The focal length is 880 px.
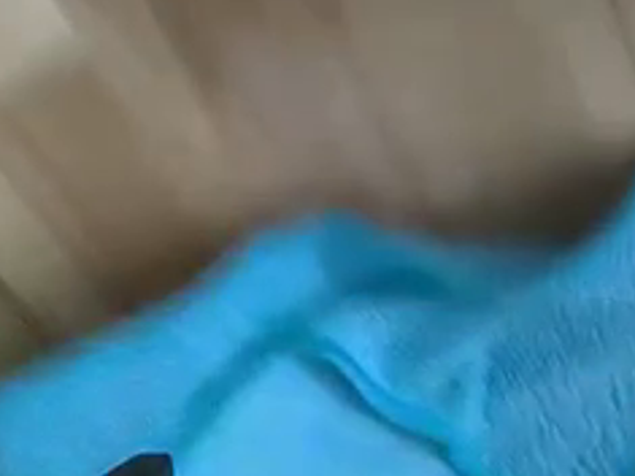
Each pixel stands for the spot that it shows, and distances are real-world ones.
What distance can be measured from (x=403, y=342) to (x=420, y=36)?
0.223ft

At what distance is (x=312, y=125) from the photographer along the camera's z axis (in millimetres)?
199

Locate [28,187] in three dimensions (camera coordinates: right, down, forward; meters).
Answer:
(-0.066, -0.011, 0.204)

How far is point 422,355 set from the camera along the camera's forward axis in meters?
0.205

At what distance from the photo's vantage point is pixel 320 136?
20.0 centimetres

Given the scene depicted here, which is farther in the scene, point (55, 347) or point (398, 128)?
point (55, 347)

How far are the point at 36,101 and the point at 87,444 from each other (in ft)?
0.247

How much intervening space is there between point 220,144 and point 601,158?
0.286ft

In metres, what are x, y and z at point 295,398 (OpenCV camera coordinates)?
(-0.005, 0.037, 0.201)

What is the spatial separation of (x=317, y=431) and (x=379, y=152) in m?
0.067

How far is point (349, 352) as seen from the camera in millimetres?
201

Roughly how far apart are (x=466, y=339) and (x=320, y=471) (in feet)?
0.158

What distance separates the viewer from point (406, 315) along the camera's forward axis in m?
0.202

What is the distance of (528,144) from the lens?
20.2cm

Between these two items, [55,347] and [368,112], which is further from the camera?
[55,347]

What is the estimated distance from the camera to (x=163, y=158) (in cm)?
20.2

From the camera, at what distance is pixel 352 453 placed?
211 millimetres

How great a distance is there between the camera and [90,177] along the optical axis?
20.3 cm

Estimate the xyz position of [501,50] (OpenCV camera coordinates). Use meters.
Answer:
(0.040, -0.040, 0.193)
